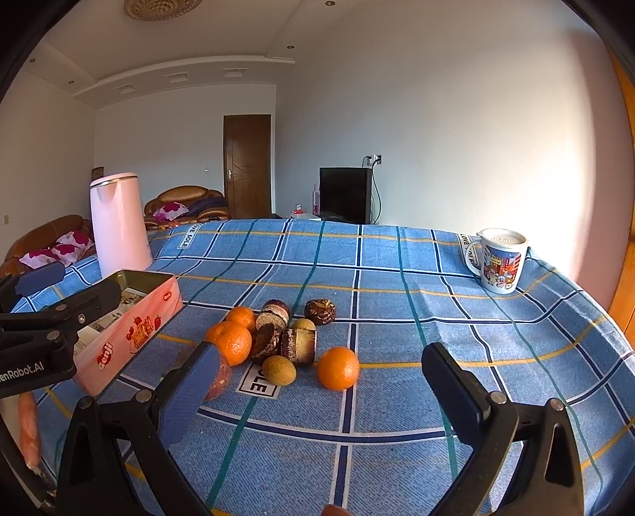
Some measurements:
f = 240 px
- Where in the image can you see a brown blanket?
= not in this picture
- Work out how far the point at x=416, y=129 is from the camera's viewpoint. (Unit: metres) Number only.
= 1.27
